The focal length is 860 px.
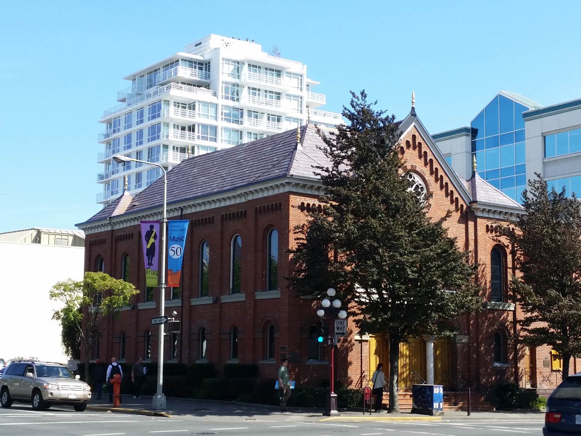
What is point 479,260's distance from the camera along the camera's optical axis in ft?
129

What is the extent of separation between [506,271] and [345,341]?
1074 cm

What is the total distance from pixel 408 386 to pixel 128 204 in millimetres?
19735

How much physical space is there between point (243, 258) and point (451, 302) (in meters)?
10.5

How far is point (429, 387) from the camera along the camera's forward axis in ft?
104

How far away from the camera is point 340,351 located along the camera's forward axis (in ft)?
113

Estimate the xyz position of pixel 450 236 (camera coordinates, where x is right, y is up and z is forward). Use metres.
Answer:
(7.11, -0.83, 37.90)

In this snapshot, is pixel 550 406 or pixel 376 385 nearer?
pixel 550 406

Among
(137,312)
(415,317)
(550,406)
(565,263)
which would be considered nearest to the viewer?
(550,406)

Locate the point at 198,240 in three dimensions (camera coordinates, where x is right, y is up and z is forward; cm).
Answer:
(-435, -104, 4068)

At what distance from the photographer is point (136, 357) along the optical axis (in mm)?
43875

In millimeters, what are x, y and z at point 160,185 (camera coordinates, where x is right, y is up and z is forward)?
(-7087, 1792, 46767)

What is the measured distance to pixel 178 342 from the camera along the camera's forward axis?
41109mm

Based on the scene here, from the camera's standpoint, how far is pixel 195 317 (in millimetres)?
40248

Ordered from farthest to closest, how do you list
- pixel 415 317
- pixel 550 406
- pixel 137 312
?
pixel 137 312 → pixel 415 317 → pixel 550 406

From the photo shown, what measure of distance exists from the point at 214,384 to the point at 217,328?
3.24 m

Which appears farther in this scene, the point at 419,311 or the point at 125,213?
the point at 125,213

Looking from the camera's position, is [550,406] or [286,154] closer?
[550,406]

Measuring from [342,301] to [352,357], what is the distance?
416cm

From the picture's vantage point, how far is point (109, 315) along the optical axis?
44.8 meters

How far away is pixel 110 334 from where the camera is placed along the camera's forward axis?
46693 mm

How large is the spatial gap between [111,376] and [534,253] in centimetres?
1885

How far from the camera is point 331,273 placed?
30790 mm
